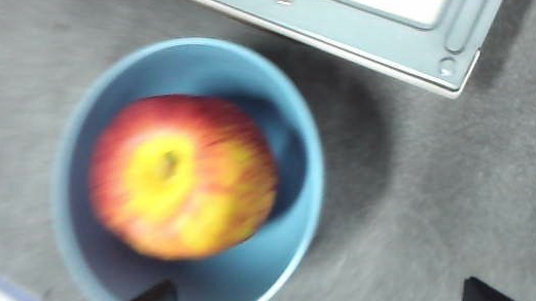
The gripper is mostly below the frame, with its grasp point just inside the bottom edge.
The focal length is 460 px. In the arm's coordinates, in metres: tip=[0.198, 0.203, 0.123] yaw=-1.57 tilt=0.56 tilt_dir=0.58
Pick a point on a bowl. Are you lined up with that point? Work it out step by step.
Bowl: pixel (226, 286)
Going straight down, the gripper lands at: (388, 264)
Error right in the image ≈ -0.065 m
Error up in the image ≈ -0.009 m
Image right, in the arm's axes = (cos(yaw), sin(yaw)) = (cos(-1.57), sin(-1.57)) = (0.001, -1.000)
Image up, in the arm's axes = (-sin(yaw), cos(yaw)) = (1.000, 0.001)
Move = error right × image right + error up × image up = -0.065 × (0.001, -1.000) + (-0.009) × (1.000, 0.001) = (-0.009, 0.065) m
New position = tip + move = (0.198, 0.203) + (-0.009, 0.065) = (0.189, 0.268) m
Length of the move = √((-0.009)² + 0.065²) = 0.066 m
Lined up (within 0.02 m)? 0.066 ≥ 0.02, so no
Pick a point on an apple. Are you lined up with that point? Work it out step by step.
Apple: pixel (183, 176)
Going straight down, the gripper lands at: (388, 264)
Error right in the image ≈ -0.068 m
Error up in the image ≈ 0.036 m
Image right, in the arm's axes = (cos(yaw), sin(yaw)) = (cos(-1.57), sin(-1.57)) = (0.001, -1.000)
Image up, in the arm's axes = (-sin(yaw), cos(yaw)) = (1.000, 0.001)
Move = error right × image right + error up × image up = -0.068 × (0.001, -1.000) + 0.036 × (1.000, 0.001) = (0.036, 0.068) m
New position = tip + move = (0.198, 0.203) + (0.036, 0.068) = (0.234, 0.271) m
Length of the move = √(0.036² + 0.068²) = 0.077 m
Lined up (within 0.02 m)? 0.077 ≥ 0.02, so no
